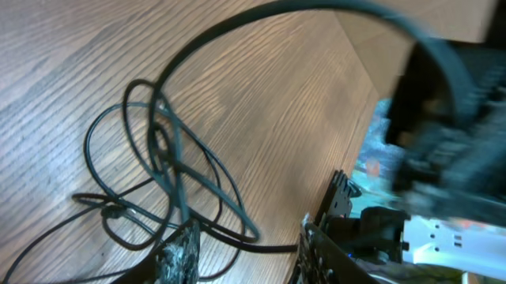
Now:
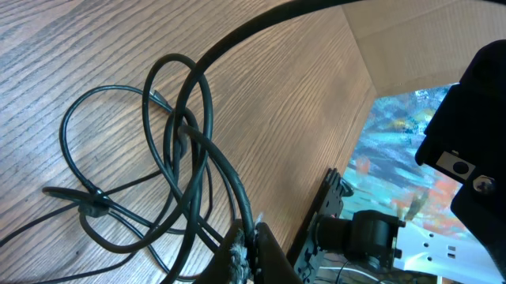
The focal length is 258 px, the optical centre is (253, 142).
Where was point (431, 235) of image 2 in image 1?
[437, 226]
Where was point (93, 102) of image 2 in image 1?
[111, 118]
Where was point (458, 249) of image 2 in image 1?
[464, 238]
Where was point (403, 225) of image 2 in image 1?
[408, 218]
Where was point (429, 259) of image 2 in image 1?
[437, 249]
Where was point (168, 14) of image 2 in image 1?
[173, 37]
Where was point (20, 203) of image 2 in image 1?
[53, 209]
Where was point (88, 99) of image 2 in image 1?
[106, 116]
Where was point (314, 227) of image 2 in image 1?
[323, 227]
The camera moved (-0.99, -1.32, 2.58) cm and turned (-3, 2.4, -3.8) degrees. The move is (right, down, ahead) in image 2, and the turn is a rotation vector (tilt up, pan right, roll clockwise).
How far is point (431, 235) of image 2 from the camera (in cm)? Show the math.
Match in image 1: (437, 226)
Lens distortion: small
With the camera's turn undone = (437, 226) rotated by (3, -2.4, 3.8) degrees = (413, 220)
Disparity in x = 413 - 431 = -18 px
Pixels from centre = 413 - 253 = 160 px
Depth = (focal length · move right - pixels from centre · move ahead) / disparity = (258 · (-0.99) - 160 · 2.58) / (-18) = (-255.42 - 412.8) / (-18) = -668.22 / (-18) = 37.1 cm
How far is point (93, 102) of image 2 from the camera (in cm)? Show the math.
Match in image 1: (111, 118)
Lens distortion: small
With the camera's turn undone = (111, 118) rotated by (3, -2.4, 3.8) degrees = (98, 93)
Disparity in y = 93 - 102 = -9 px, too small to triangulate
Depth ≈ 28.4 cm
